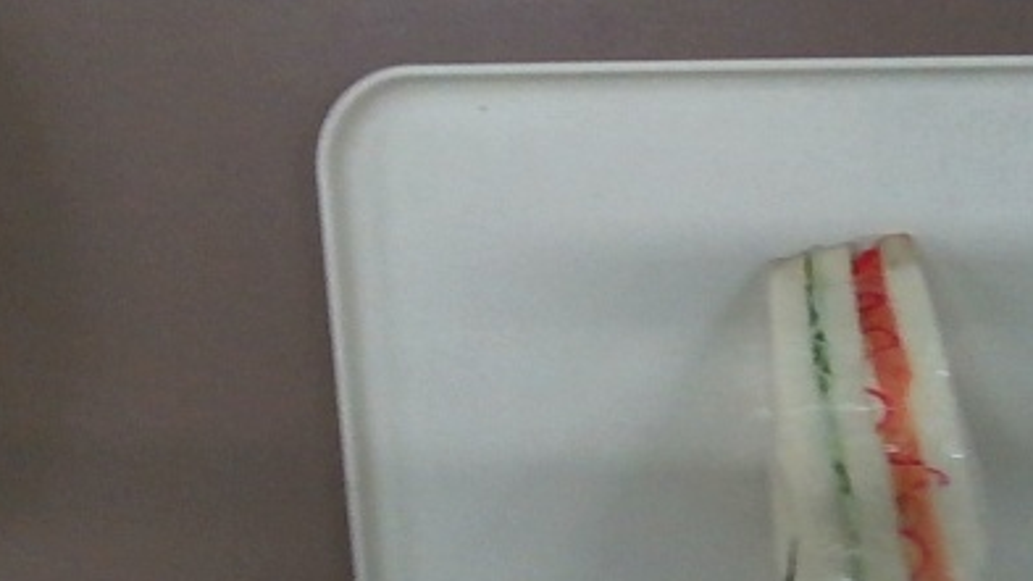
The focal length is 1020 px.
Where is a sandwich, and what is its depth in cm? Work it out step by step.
Location: (881, 479)
Edge pixels: (770, 499), (974, 476)
Apparent span = sqrt((974 - 770)^2 + (499 - 476)^2) = 205 px
Physical span ≈ 6.1 cm
Depth = focal length * physical span / apparent span = 1020 * 6.1 / 205 = 30.4 cm
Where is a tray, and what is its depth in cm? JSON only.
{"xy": [540, 387], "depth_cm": 36.2}
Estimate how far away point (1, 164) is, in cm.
35.9
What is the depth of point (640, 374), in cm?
35.7
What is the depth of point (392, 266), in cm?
35.5
